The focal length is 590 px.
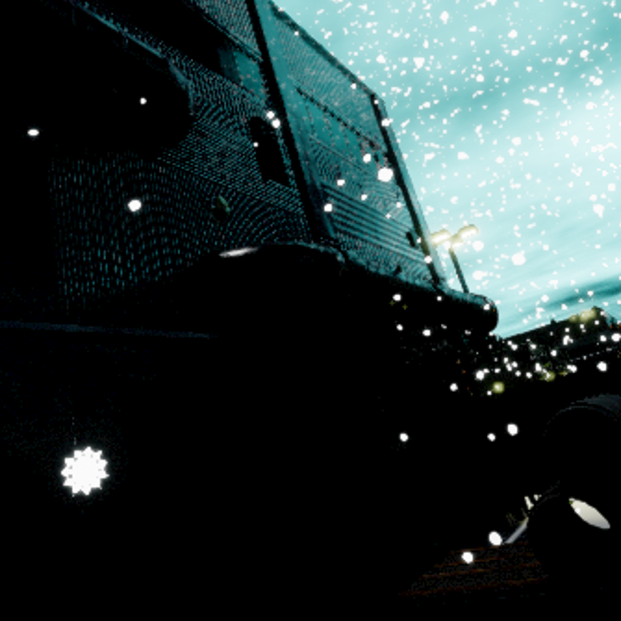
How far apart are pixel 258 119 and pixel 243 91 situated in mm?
927

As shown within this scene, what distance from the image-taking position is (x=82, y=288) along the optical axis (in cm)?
718

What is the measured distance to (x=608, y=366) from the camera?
41.5 ft

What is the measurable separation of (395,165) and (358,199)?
501cm

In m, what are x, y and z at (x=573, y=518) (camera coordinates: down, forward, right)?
(2.50, 8.09, 3.27)

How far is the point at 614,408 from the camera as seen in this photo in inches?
257

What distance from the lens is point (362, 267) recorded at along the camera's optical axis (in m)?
10.7

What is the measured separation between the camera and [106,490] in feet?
22.0

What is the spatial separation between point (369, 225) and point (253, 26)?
6285 mm

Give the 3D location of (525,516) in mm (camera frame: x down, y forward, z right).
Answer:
(5756, 18698, 6184)

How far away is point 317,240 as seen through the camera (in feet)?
43.1

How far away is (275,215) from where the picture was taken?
12.1m

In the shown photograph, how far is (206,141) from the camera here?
10730mm

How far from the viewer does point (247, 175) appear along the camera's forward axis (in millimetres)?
11658

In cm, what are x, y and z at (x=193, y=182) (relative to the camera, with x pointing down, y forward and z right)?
(-225, 994, -202)
